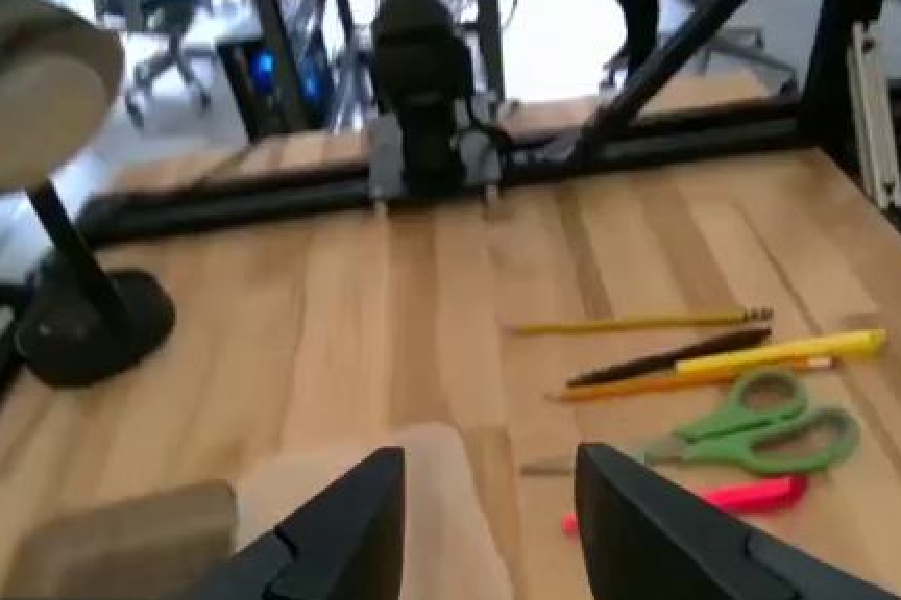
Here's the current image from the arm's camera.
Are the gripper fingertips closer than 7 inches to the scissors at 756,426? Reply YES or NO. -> NO
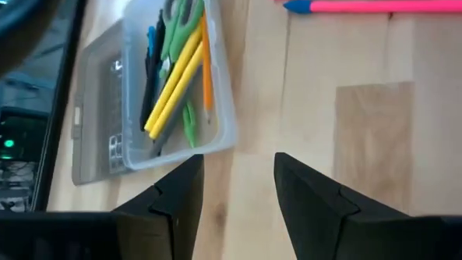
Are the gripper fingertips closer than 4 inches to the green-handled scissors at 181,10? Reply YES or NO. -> NO
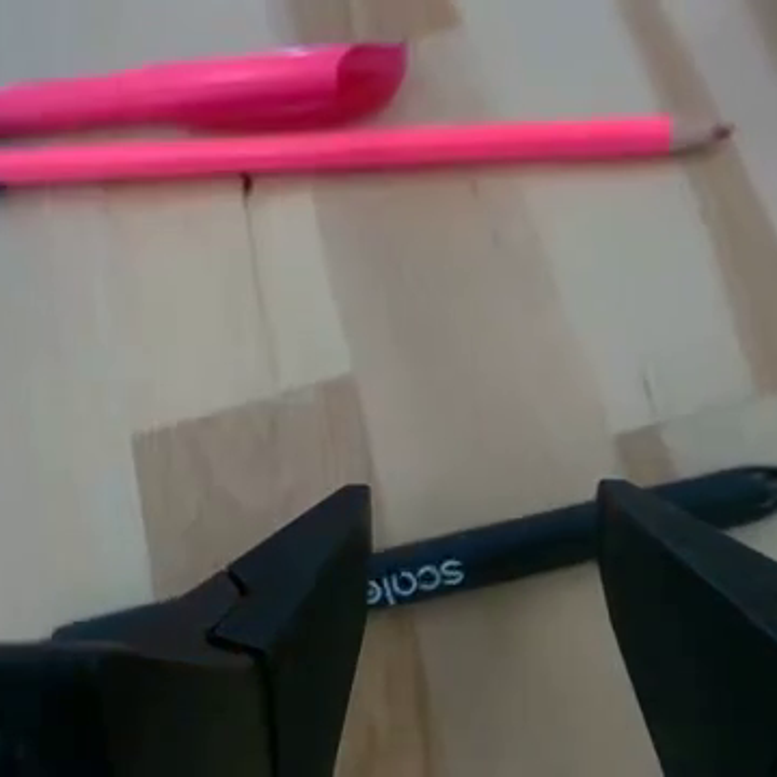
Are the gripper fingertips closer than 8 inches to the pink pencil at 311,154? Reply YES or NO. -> YES
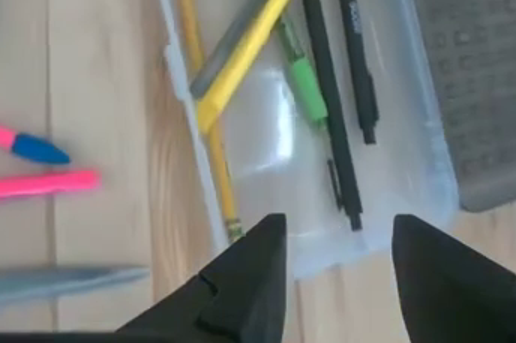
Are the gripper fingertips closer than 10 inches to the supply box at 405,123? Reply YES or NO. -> YES
